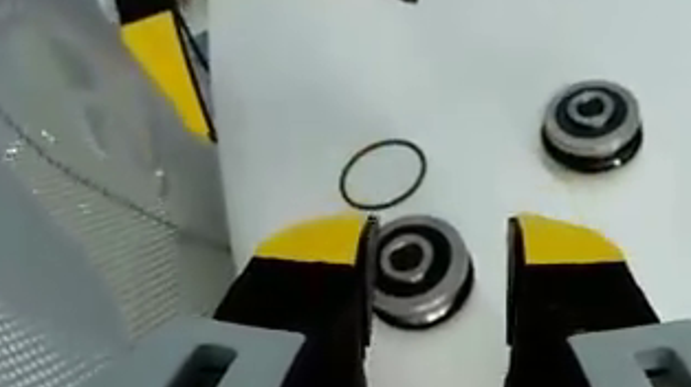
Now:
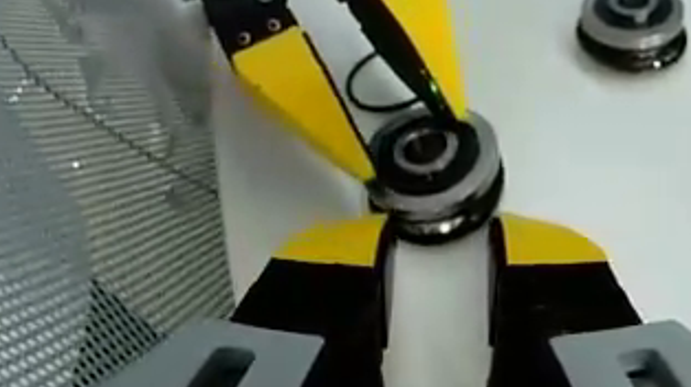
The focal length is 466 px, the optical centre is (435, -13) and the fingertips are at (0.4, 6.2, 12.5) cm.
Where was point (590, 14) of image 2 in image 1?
[553, 121]
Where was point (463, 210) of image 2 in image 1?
[441, 303]
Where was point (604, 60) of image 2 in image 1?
[567, 164]
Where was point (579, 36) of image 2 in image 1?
[544, 141]
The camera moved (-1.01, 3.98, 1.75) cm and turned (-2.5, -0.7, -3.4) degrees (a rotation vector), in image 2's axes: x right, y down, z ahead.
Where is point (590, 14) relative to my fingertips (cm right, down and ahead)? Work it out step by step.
Match in image 1: (553, 121)
Lens distortion: small
With the camera's turn undone = (553, 121) rotated by (2.5, 0.7, 3.4) degrees = (550, 106)
Shift in y = 106 - 14 = 92 px
Pixels from centre = 106 - (-13) = 119 px
Depth = (focal length * move down - pixels from centre * move ahead) / shift = (466 * 3.98 - 119 * 1.75) / 92 = (1854.68 - 208.25) / 92 = 1646.43 / 92 = 17.9 cm
Right of the camera: about 6.2 cm
Down from the camera: about 1.1 cm
Offset = (right, down, depth) - fingertips = (6.2, 1.1, 17.9) - (0.4, 6.2, 12.5) = (5.8, -5.1, 5.4) cm
Between the fingers? no
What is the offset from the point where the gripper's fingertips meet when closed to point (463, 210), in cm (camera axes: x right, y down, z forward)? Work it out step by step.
Match in image 1: (441, 303)
Lens distortion: too large to triangulate
Depth by eye: about 11.4 cm
Right of the camera: about 0.8 cm
Down from the camera: about 6.0 cm
Offset = (right, down, depth) - fingertips = (0.8, 6.0, 11.4) - (0.4, 6.2, 12.5) = (0.4, -0.2, -1.1) cm
Between the fingers? yes
